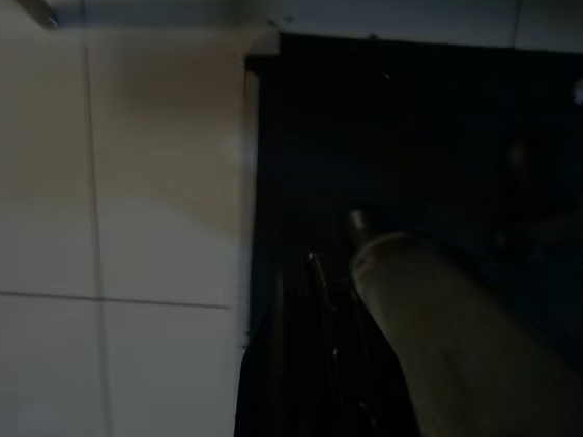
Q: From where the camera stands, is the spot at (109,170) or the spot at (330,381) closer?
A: The spot at (330,381), I think.
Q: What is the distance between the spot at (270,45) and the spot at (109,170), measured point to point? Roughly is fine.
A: It comes to 28 centimetres.
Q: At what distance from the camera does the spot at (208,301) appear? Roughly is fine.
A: I'd say 62 centimetres.
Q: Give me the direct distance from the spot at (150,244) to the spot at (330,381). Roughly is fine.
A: That's roughly 58 centimetres.
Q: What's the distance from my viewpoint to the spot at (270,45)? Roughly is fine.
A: Its depth is about 55 centimetres.
